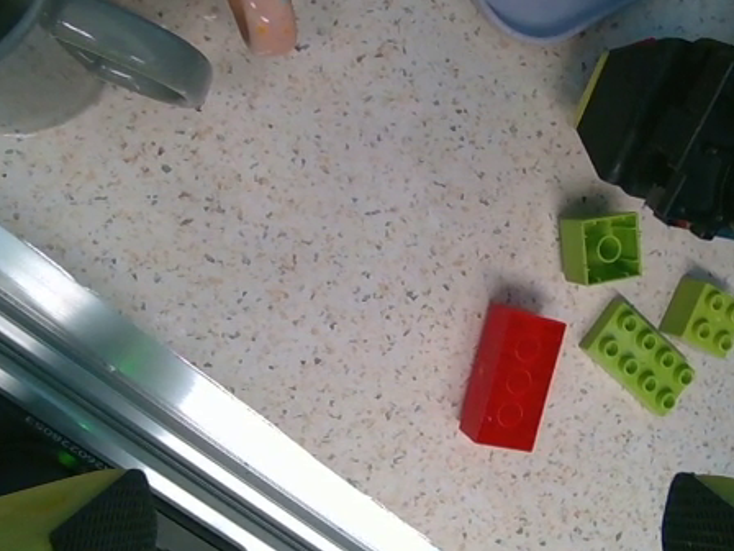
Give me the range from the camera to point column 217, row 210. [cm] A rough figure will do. About 27 cm from the camera.
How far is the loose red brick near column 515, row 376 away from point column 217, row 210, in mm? It's about 153 mm.
